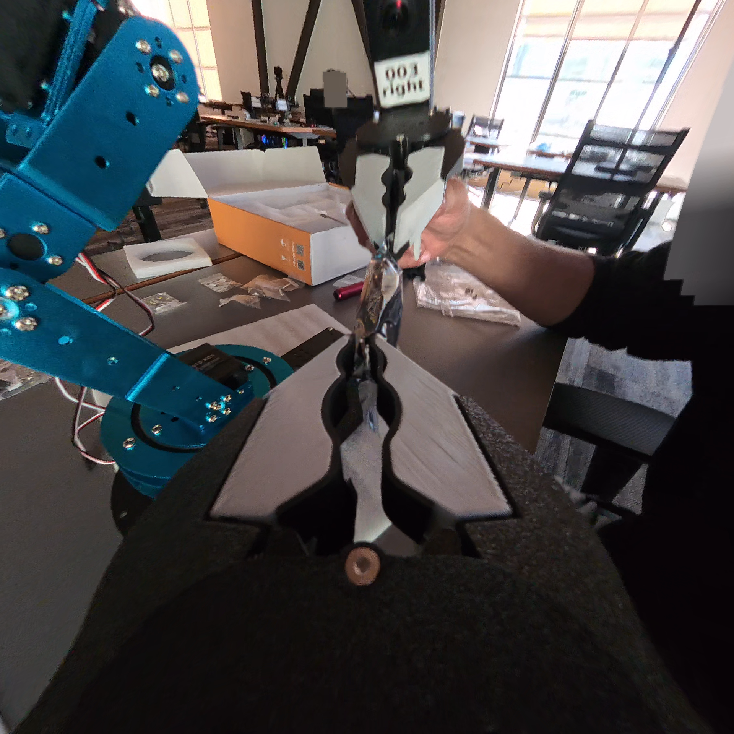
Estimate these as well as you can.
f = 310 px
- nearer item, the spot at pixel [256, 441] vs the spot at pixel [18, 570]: spot at pixel [256, 441]
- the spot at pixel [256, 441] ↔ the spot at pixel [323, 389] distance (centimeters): 2.6
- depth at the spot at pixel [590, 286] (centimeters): 38.5
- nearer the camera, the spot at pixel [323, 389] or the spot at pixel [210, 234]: spot at pixel [323, 389]
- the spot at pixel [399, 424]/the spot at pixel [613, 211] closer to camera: spot at pixel [399, 424]
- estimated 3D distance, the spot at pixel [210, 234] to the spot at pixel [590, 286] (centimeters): 71.4
